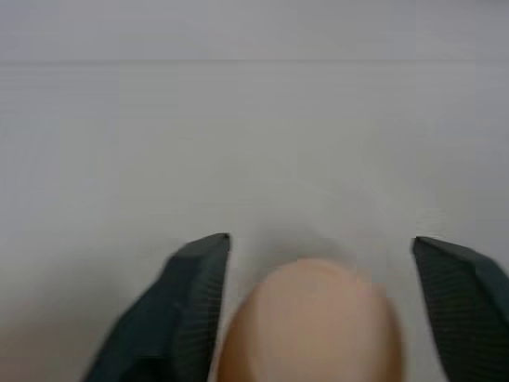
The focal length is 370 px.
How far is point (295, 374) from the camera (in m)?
0.068
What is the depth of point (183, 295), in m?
0.064
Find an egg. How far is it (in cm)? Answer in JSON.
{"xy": [310, 367], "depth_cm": 6.8}
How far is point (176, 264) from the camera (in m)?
0.073
